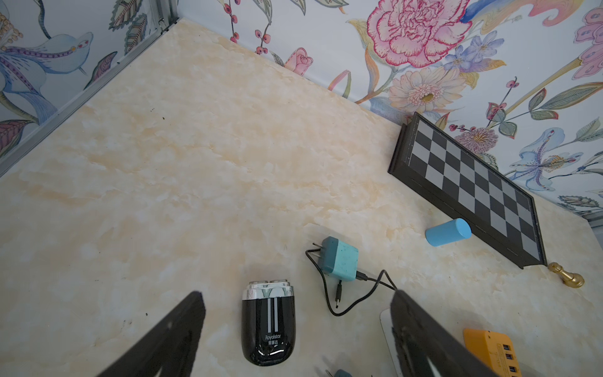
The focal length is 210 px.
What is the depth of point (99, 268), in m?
0.210
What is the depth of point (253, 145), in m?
0.333
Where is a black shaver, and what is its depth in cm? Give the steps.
Location: (268, 300)
Edge pixels: (241, 322), (295, 322)
Apparent span = 295 - 241 = 54 px
True span ≈ 5.3 cm
Depth = focal length * true span / apparent span = 210 * 5.3 / 54 = 20.6 cm
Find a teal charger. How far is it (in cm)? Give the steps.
Location: (338, 262)
Edge pixels: (320, 250), (356, 267)
Apparent span = sqrt((356 - 320)^2 + (267 - 250)^2) = 40 px
True span ≈ 4.9 cm
Depth = focal length * true span / apparent span = 210 * 4.9 / 40 = 25.7 cm
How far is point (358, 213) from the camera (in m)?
0.342
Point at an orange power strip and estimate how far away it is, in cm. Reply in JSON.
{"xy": [491, 346], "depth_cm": 27.8}
